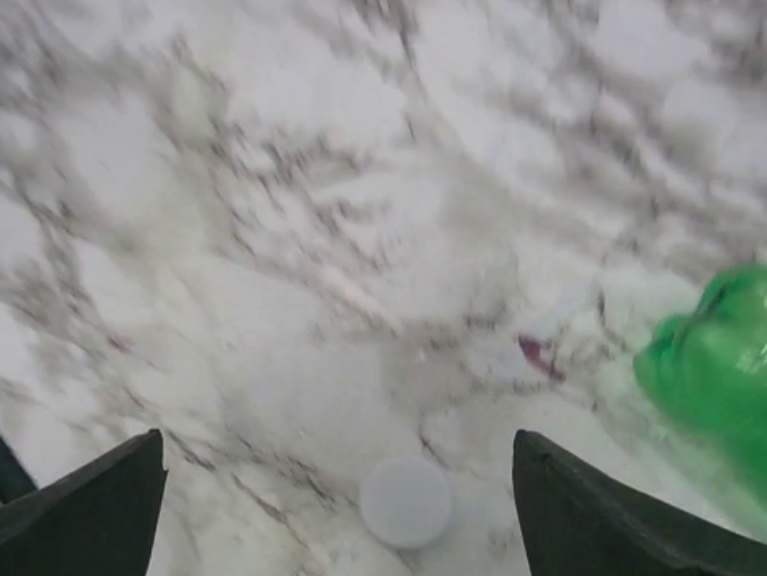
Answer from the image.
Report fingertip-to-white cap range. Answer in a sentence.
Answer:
Right now, the white cap is 130 mm from the gripper tips.
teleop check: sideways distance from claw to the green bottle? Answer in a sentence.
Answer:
Laterally, the green bottle lies away from the gripper tips by 132 mm right.
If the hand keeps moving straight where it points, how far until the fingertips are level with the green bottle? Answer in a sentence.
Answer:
In the pointing direction, the distance still to close between the jaws and the green bottle is 46 mm.
